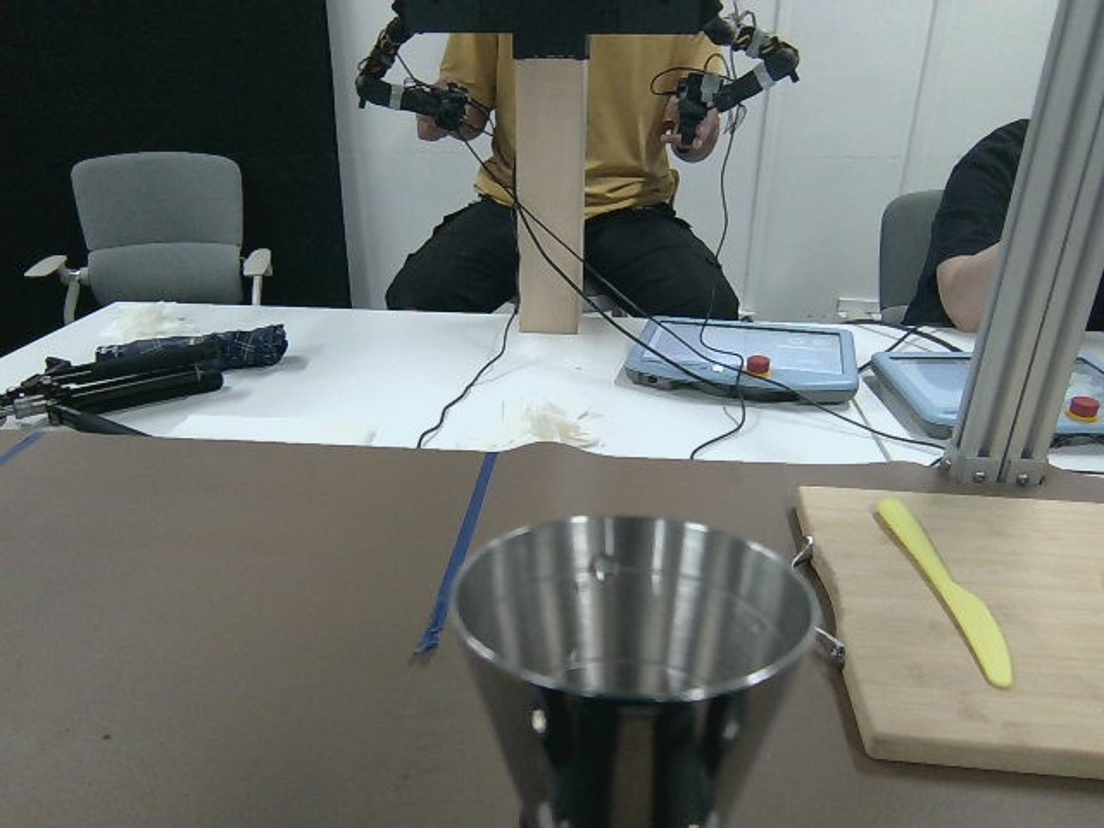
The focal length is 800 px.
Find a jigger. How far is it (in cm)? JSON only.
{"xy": [639, 716], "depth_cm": 17.6}
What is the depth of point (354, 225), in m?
2.454
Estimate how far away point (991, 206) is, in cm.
129.4
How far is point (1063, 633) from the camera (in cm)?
44.1
